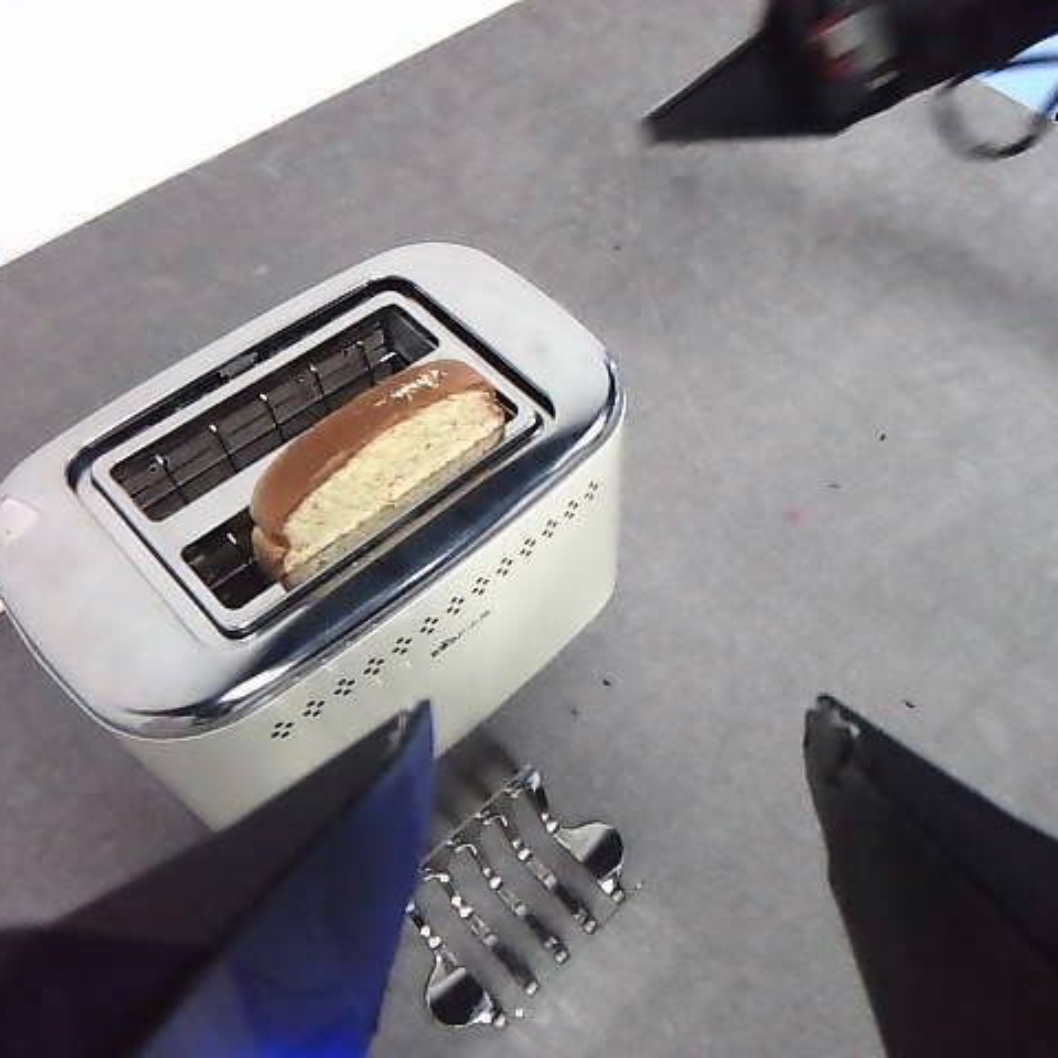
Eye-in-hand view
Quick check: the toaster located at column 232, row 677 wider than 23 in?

Nope

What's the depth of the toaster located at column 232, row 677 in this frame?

36 cm from the camera.

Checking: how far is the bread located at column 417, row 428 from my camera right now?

Estimated at 37 cm.

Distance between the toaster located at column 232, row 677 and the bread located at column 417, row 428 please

Looks like 11 cm.

